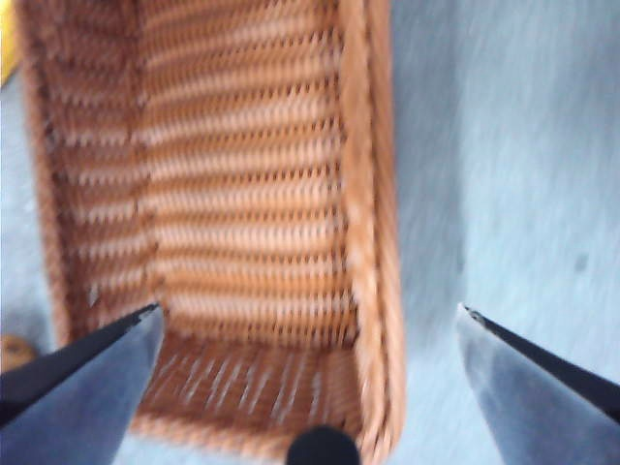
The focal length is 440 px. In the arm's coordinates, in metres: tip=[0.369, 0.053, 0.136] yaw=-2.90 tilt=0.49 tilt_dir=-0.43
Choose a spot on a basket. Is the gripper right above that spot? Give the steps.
Basket: pixel (243, 214)
Spot straight below the gripper: (375, 294)
Error right in the picture ≈ -0.095 m
Error up in the picture ≈ 0.029 m
Picture right, in the arm's axes = (cos(yaw), sin(yaw)) = (cos(-2.90), sin(-2.90)) = (-0.971, -0.239)
Picture up, in the arm's axes = (-sin(yaw), cos(yaw)) = (0.239, -0.971)
Move = error right · picture right + error up · picture up = -0.095 · (-0.971, -0.239) + 0.029 · (0.239, -0.971) = (0.099, -0.005) m
Goal = tip + move = (0.369, 0.053) + (0.099, -0.005) = (0.468, 0.048) m
Distance to move = √(0.099² + (-0.005)²) = 0.099 m
Lined up (within 0.02 m)? 0.099 ≥ 0.02, so no
